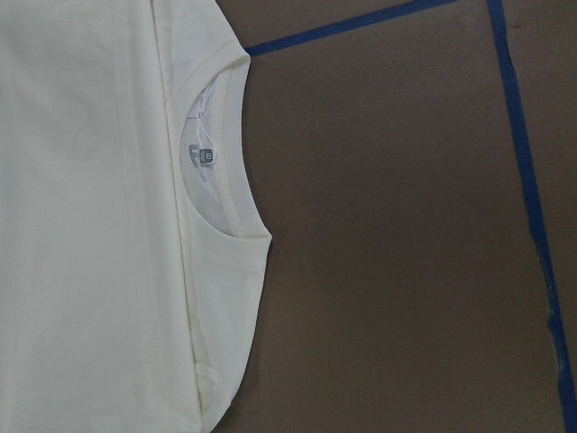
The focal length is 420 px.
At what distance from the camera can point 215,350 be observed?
35.3 centimetres

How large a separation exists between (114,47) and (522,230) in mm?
403

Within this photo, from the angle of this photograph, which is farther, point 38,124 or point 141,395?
point 38,124

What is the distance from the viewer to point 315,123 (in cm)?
35.0

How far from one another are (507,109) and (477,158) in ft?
0.137

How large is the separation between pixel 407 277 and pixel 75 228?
315 mm

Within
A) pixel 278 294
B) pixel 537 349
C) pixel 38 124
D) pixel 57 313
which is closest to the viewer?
pixel 537 349

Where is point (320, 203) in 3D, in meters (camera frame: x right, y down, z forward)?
(0.025, -0.010, 0.343)

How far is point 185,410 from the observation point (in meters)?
0.355

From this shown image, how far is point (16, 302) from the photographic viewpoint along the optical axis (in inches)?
16.55

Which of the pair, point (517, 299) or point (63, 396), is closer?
point (517, 299)

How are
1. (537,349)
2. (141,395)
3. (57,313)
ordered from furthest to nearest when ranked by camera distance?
1. (57,313)
2. (141,395)
3. (537,349)

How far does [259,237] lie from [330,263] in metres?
0.064

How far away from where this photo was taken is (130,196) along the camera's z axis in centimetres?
39.4

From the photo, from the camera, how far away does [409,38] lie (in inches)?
13.18

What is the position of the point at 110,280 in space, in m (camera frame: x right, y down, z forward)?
(-0.168, 0.061, 0.392)

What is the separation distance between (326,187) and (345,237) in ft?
0.145

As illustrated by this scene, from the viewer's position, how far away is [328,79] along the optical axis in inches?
13.78

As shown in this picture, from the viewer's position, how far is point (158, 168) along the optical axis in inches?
15.25

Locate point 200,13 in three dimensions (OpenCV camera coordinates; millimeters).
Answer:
(-83, -187, 388)

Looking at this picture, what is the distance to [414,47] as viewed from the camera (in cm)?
33.3

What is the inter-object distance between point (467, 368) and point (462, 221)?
106 mm
